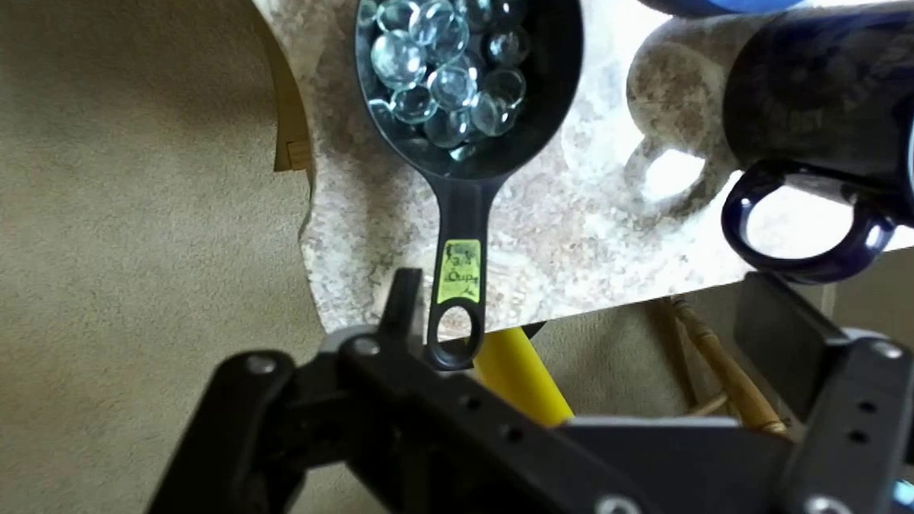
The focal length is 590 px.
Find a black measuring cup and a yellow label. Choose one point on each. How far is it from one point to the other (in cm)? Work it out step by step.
Black measuring cup: at (548, 89), depth ≈ 22.9 cm
Yellow label: at (458, 270), depth ≈ 22.6 cm
Gap across the image ≈ 7.9 cm
Depth gap = 22.9 − 22.6 = 0.3 cm
Straight-line distance = √(gap across the image² + depth gap²) = √(7.9² + 0.3²) = 7.9 cm
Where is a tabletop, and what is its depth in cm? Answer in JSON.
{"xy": [575, 265], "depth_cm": 28.0}
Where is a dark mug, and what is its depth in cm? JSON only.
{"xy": [824, 99], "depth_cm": 21.5}
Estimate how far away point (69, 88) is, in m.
0.696
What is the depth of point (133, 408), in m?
0.835
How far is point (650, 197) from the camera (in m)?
0.278
